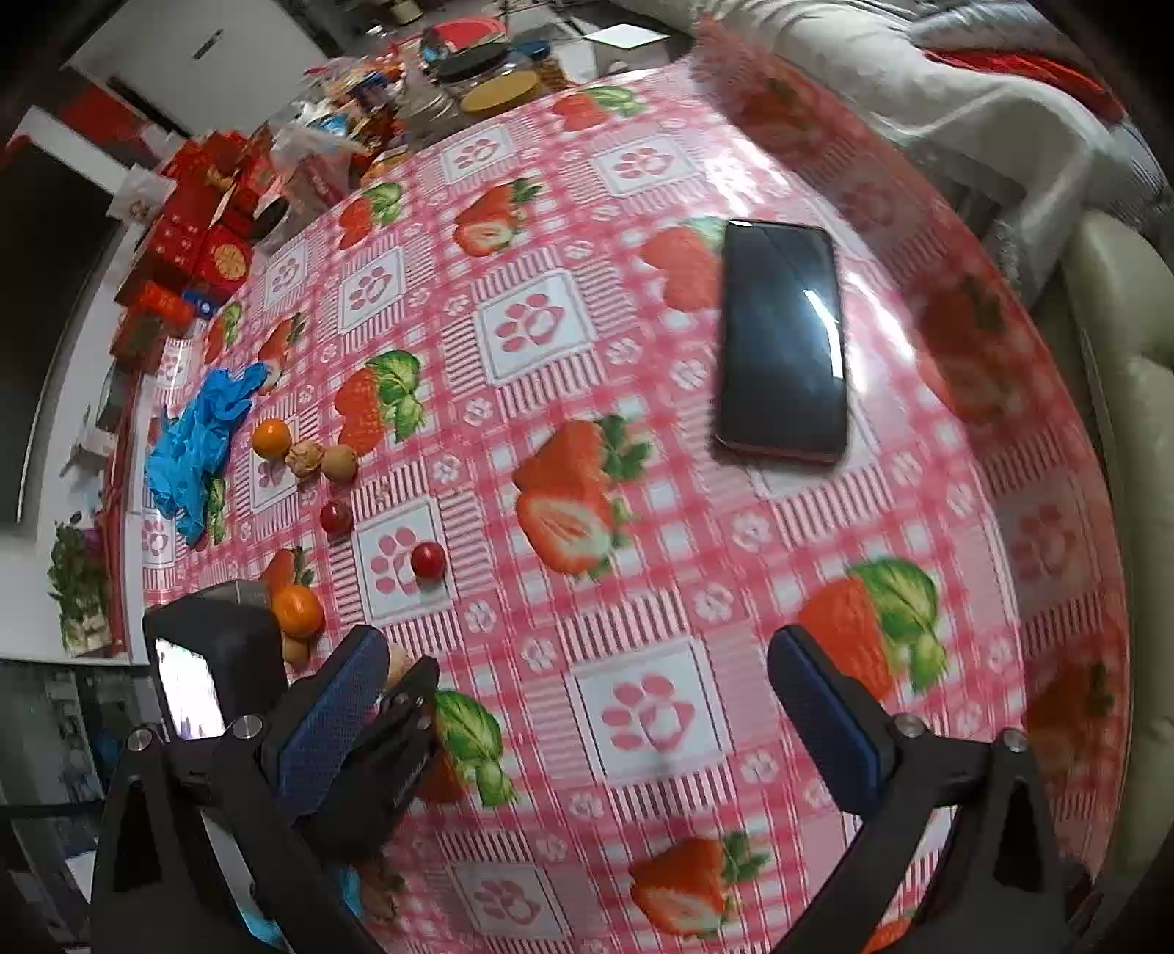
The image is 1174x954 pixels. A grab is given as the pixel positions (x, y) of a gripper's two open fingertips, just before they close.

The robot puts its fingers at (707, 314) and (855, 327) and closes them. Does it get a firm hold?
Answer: Yes

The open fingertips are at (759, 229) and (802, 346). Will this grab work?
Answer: No

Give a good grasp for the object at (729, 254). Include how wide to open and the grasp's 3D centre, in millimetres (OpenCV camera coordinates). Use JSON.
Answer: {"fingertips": [[701, 317], [859, 337]], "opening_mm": 90, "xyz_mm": [110, -94, 211]}

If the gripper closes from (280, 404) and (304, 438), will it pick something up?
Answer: No

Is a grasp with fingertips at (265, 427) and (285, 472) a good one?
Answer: Yes

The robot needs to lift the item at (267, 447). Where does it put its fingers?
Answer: [[256, 478], [304, 404]]

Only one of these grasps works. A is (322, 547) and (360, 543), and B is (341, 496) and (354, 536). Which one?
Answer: B

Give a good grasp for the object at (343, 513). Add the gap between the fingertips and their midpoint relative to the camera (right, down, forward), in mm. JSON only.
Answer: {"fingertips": [[324, 499], [365, 539]], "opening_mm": 52, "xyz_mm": [-152, 11, 268]}

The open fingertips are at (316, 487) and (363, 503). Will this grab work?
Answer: No

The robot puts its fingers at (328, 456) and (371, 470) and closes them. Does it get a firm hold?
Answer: Yes

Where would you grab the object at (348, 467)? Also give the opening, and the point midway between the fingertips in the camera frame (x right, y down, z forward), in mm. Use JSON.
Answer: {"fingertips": [[335, 495], [344, 440]], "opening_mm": 38, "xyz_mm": [-160, -24, 276]}

